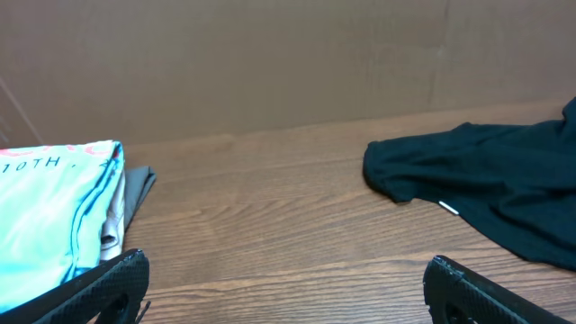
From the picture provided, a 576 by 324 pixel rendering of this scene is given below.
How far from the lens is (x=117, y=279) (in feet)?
0.26

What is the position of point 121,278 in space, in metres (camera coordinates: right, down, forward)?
(-0.047, 0.032, 0.081)

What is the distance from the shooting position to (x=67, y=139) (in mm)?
582

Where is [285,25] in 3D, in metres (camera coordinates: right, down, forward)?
(-0.007, -0.243, 0.515)

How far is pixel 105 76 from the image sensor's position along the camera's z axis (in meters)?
0.52

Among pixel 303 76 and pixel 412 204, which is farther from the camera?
pixel 303 76

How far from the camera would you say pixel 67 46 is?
0.49 m

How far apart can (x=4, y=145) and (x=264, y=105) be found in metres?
0.52

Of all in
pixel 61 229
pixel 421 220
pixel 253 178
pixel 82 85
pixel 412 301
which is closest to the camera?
pixel 412 301

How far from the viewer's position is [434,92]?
2.029ft

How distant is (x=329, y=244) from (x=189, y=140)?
0.39 m

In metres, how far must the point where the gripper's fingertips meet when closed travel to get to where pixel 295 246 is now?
0.24

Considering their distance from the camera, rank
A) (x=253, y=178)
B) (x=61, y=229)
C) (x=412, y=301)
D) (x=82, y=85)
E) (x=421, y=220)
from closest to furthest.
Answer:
(x=412, y=301), (x=61, y=229), (x=421, y=220), (x=253, y=178), (x=82, y=85)

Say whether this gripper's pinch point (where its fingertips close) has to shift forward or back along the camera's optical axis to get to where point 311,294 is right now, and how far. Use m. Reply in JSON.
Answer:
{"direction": "forward", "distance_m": 0.178}

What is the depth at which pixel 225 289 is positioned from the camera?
285 millimetres

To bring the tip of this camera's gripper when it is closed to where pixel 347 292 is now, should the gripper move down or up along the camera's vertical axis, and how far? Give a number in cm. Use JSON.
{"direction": "down", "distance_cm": 8.8}

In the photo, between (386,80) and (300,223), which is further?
(386,80)

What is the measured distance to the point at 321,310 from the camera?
0.26 metres

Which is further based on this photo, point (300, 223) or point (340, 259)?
point (300, 223)

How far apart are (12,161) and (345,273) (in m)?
0.45

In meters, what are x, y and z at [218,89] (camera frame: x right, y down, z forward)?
(-0.137, -0.141, 0.561)

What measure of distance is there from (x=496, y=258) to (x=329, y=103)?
40.2 cm

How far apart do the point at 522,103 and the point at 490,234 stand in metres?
0.48

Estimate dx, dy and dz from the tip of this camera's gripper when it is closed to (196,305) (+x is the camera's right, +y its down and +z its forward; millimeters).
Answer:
(-86, 100, 177)

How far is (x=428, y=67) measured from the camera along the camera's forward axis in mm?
588

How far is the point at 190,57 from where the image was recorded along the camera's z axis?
52.4 centimetres

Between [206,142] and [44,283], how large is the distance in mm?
366
